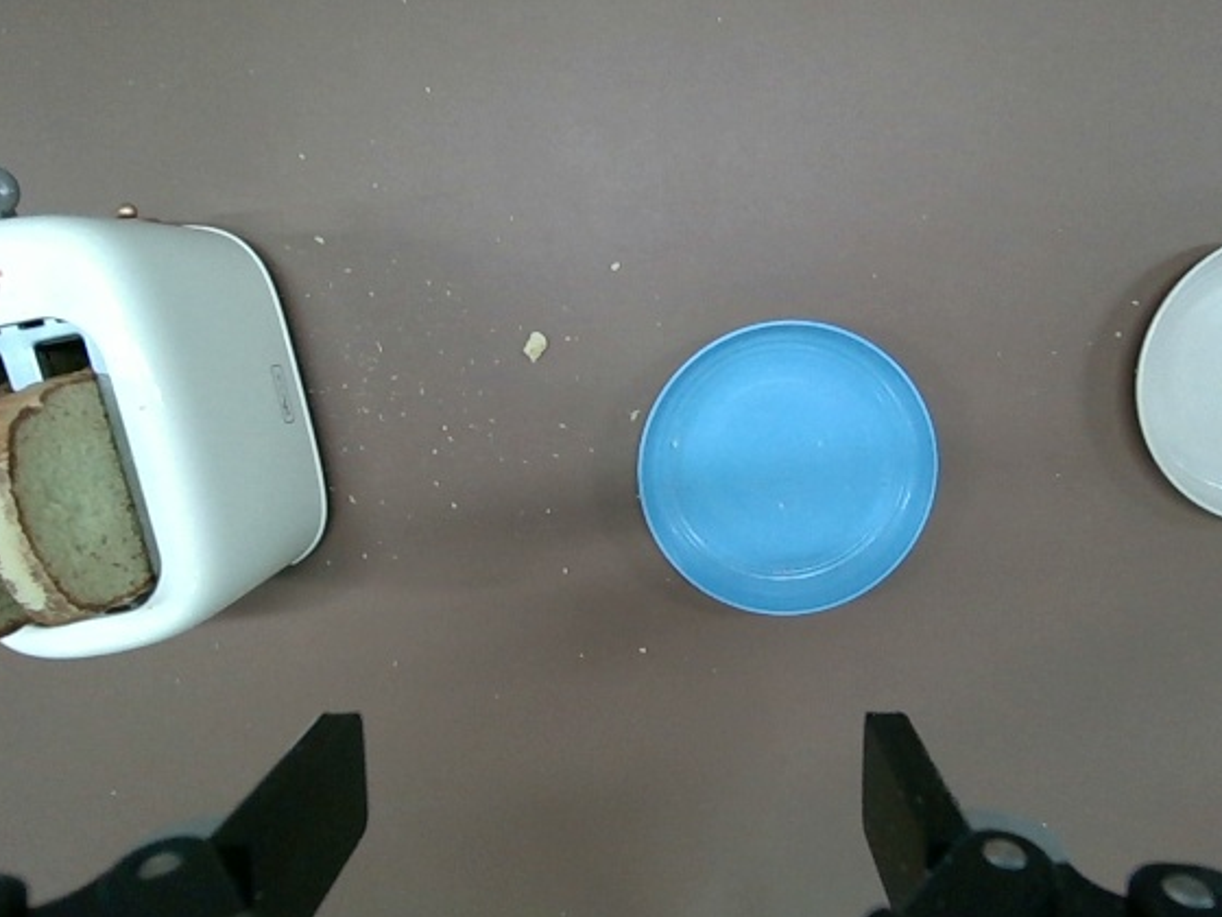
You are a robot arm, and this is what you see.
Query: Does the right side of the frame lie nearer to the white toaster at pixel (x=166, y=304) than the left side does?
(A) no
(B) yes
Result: A
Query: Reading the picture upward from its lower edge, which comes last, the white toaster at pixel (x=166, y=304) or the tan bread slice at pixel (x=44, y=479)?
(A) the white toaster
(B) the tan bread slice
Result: A
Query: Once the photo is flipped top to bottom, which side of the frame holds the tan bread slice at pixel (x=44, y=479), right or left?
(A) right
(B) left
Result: B
